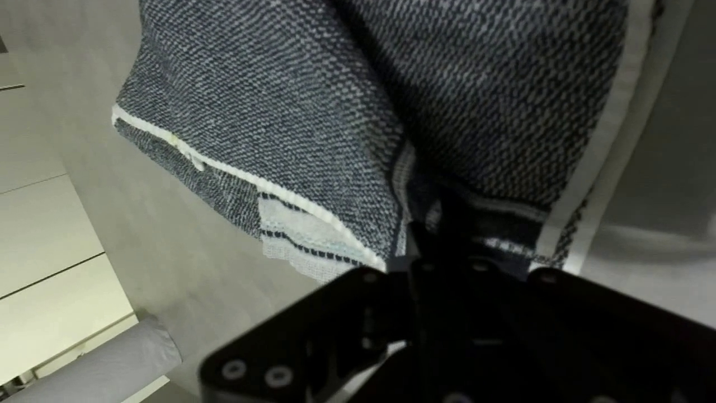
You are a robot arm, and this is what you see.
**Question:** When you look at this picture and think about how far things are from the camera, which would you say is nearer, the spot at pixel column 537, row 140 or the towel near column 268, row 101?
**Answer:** the spot at pixel column 537, row 140

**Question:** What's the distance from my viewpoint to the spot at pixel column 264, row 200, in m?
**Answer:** 0.278 m

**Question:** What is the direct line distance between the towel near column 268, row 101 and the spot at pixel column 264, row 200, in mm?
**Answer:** 78 mm

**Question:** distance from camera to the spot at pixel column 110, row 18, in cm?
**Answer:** 37.1 cm

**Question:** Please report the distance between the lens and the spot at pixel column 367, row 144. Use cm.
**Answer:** 17.8 cm

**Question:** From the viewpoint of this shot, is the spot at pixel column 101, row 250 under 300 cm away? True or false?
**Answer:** true

